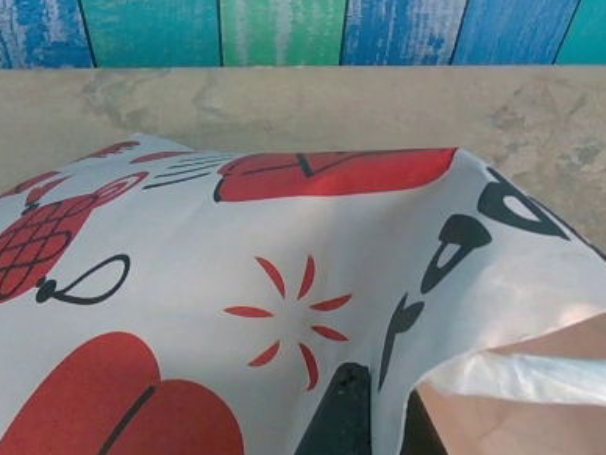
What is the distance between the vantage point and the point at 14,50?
0.46m

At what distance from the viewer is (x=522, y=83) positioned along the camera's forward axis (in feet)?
1.55

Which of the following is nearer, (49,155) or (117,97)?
(49,155)

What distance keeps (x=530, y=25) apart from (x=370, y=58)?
134 millimetres

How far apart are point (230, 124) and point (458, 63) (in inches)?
8.10

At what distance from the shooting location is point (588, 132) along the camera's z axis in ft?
1.45

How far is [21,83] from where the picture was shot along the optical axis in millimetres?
441

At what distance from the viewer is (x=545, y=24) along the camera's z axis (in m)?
0.47

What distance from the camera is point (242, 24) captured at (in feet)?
1.50

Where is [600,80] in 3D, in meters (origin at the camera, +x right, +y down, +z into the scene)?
(0.248, -0.122, 0.478)

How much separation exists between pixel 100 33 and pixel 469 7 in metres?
0.28

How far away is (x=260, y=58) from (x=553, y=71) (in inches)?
9.56

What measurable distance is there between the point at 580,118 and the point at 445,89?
4.24 inches

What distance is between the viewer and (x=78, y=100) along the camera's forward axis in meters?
0.43

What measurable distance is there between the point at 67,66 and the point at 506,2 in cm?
34.3

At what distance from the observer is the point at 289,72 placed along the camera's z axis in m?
0.46

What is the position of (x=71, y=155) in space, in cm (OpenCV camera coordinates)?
(-14.9, -4.7, 40.8)

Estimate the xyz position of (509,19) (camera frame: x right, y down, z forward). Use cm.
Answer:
(16.7, -16.8, 46.8)

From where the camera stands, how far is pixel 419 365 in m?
0.09
